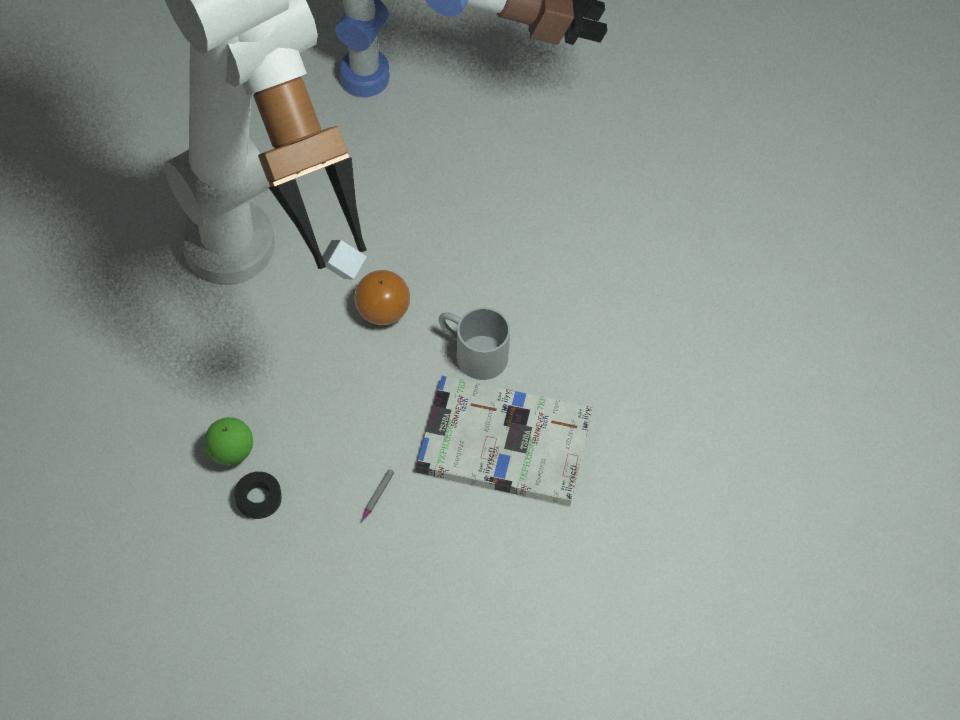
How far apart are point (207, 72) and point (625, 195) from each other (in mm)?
779

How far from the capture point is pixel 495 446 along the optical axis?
2485 millimetres

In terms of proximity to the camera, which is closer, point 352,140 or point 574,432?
point 574,432

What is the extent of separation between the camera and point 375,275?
2562 mm

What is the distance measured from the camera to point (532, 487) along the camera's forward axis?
8.052 ft

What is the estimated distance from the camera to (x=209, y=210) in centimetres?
247.4

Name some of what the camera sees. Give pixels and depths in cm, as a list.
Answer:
- mug [480, 341]: 258.7 cm
- book [504, 440]: 249.0 cm

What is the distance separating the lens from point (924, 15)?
2.925 metres

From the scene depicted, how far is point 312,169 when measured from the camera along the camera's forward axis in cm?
219.7

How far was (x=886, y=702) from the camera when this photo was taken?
2330mm

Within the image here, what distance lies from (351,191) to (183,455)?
0.500m

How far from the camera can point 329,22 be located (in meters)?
2.888

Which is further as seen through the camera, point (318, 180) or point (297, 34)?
point (318, 180)

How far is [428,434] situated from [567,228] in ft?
1.348

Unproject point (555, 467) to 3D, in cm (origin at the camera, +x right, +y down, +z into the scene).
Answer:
(10.2, 14.5, 247.1)

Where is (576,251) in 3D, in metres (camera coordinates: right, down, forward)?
(0.141, -0.159, 2.675)

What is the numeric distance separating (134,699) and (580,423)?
698 mm

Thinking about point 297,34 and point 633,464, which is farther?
point 633,464
